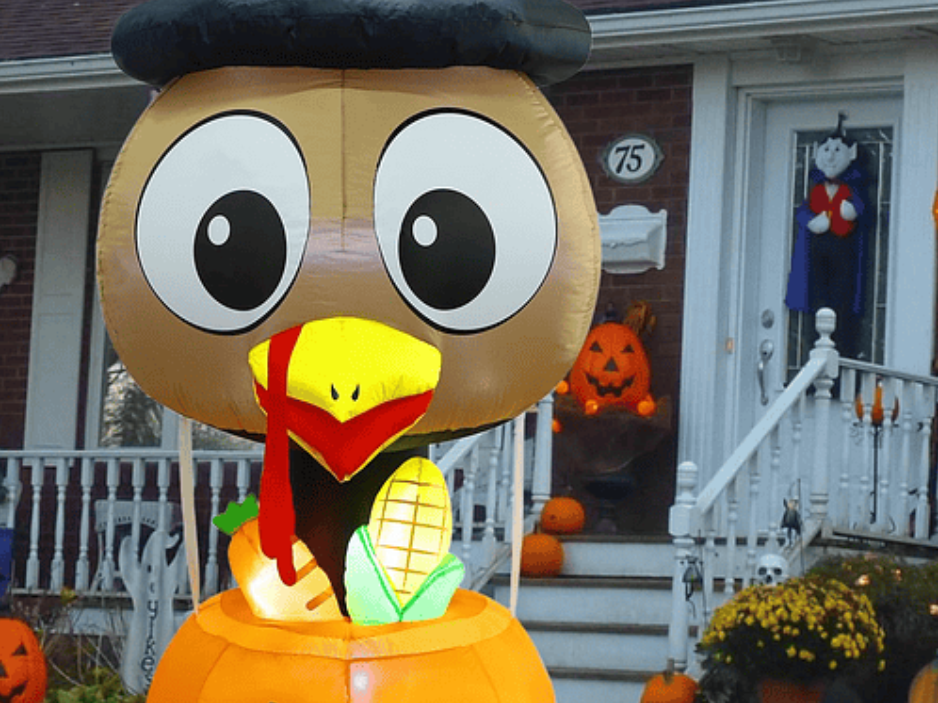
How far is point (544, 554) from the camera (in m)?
9.85
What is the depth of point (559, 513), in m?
10.14
